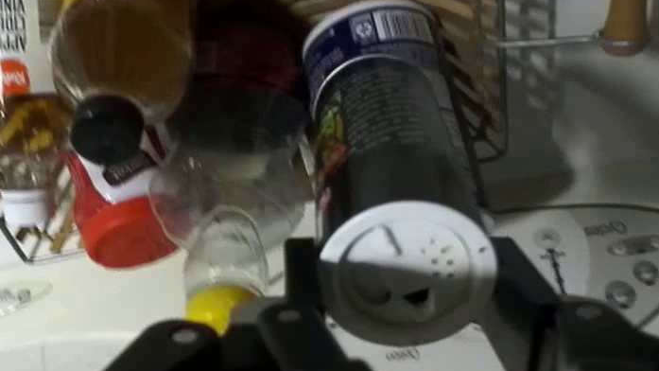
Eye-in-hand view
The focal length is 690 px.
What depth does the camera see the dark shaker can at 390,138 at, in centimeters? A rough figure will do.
17 centimetres.

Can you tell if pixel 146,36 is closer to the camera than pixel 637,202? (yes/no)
Yes.

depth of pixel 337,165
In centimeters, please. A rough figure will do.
17 centimetres.

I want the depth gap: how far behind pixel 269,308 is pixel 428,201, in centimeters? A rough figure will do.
2 centimetres.

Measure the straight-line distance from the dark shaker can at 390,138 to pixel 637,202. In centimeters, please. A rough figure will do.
46 centimetres.

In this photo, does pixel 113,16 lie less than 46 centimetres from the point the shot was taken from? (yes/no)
Yes.

